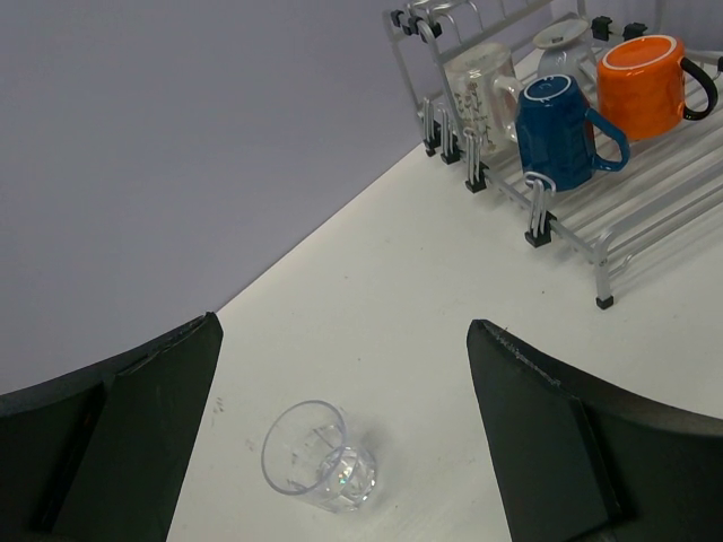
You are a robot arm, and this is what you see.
will need to grip the blue mug at <556, 115>, how wide is it
A rough figure will do. 12 cm.
In this picture, how far from the camera is the orange mug at <641, 79>? A rough figure will do. 47 cm.
Farther one, the white mug at <486, 87> or the blue mug at <556, 115>? The white mug.
How far is it from the orange mug at <641, 79> over to the blue mug at <556, 115>? A rough figure will do. 11 cm.
